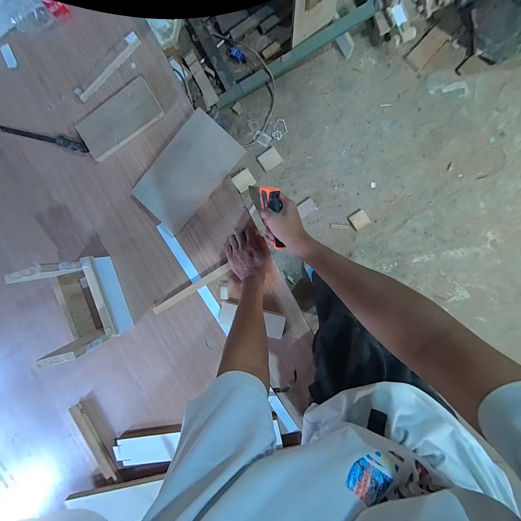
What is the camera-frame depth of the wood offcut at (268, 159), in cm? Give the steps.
Edge pixels: (260, 165), (279, 153)
Real size across the view ≈ 12.1 cm
Apparent size = √((279 - 260)² + (165 - 153)²) = 22 px
Focal length ≈ 240 px
Distance = focal length × real size / apparent size = 240 × 12.1 / 22 = 132.0 cm
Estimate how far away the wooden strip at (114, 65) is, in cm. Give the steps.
Edge pixels: (137, 36), (78, 98)
Real size across the view ≈ 20.5 cm
Apparent size = √((137 - 78)² + (98 - 36)²) = 86 px
Distance = focal length × real size / apparent size = 240 × 20.5 / 86 = 57.2 cm
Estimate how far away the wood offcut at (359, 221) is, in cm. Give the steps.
Edge pixels: (350, 225), (366, 214)
Real size across the view ≈ 10.7 cm
Apparent size = √((366 - 350)² + (225 - 214)²) = 19 px
Distance = focal length × real size / apparent size = 240 × 10.7 / 19 = 135.2 cm
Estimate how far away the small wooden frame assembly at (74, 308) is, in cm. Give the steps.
Edge pixels: (37, 361), (134, 324)
Real size across the view ≈ 25.1 cm
Apparent size = √((134 - 37)² + (361 - 324)²) = 104 px
Distance = focal length × real size / apparent size = 240 × 25.1 / 104 = 57.9 cm
